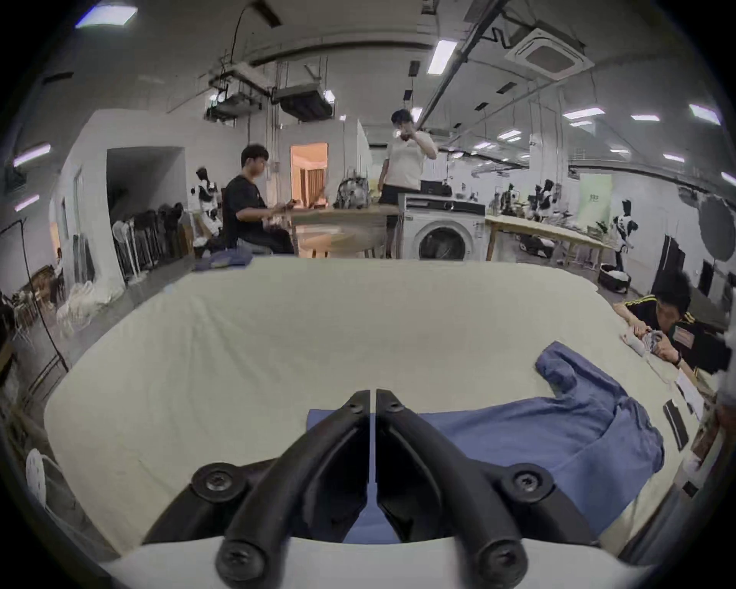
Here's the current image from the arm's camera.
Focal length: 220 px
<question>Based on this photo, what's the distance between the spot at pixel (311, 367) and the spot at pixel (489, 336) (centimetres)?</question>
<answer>Approximately 40.8 cm.</answer>
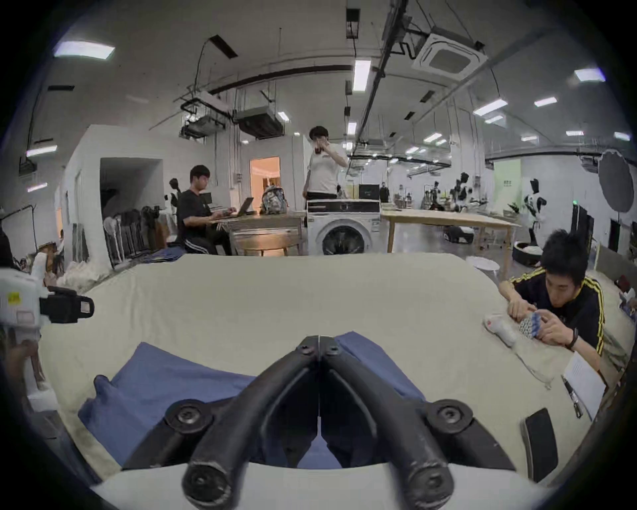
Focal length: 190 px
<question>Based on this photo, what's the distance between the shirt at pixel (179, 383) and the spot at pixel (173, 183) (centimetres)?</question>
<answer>Approximately 416.9 cm.</answer>
